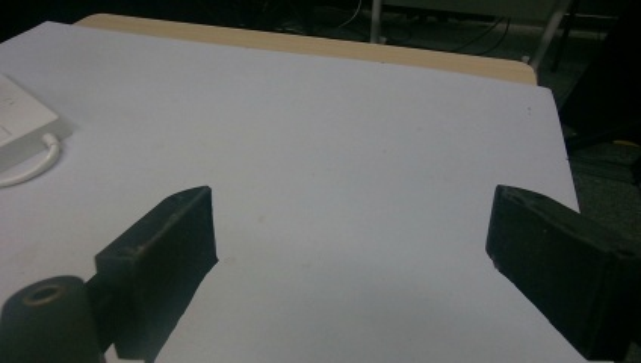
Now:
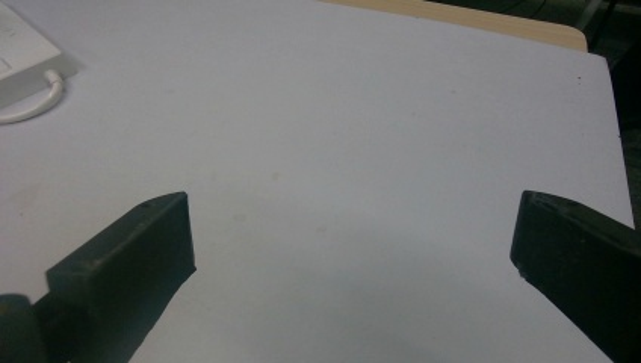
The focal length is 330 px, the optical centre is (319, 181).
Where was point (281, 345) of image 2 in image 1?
out of view
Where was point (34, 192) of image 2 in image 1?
[34, 251]
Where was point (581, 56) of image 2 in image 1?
[530, 89]
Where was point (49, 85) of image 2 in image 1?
[46, 147]
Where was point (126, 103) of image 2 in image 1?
[119, 159]
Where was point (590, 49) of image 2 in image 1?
[553, 72]
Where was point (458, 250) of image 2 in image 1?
[431, 274]
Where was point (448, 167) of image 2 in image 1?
[418, 198]
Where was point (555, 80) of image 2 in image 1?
[508, 112]
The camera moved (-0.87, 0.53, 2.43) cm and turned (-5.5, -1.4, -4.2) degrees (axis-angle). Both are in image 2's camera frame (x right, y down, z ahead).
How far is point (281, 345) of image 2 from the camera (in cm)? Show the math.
Same point in image 1: out of view, so can't triangulate
Depth ≈ 17.9 cm
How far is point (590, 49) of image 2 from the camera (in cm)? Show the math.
Same point in image 1: (553, 72)
Lens distortion: small
Corrected for the turn = (553, 72) rotated by (5.5, 1.4, 4.2) degrees = (583, 52)
Parallax in x = 583 - 590 = -7 px, too small to triangulate
Depth ≈ 136.4 cm
